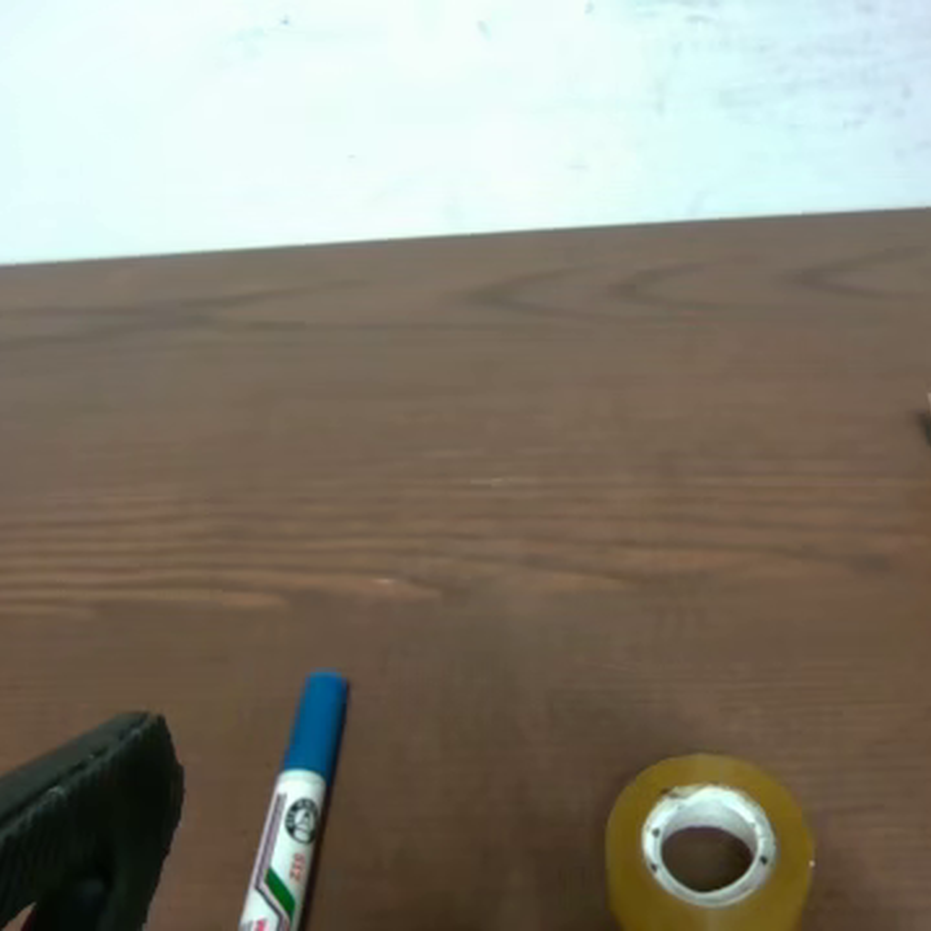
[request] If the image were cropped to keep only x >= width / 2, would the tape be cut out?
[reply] no
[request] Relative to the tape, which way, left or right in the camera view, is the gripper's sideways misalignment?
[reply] left
